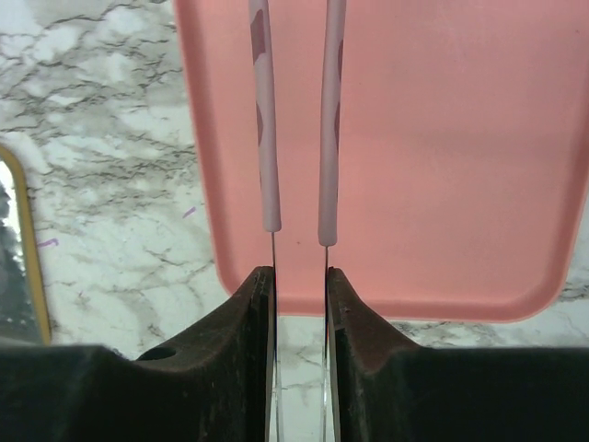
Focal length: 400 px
I need to move sideways to line up with the pink tray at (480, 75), and the move is four inches to the right.
The approach-axis offset between the TCP and the pink tray is four inches.
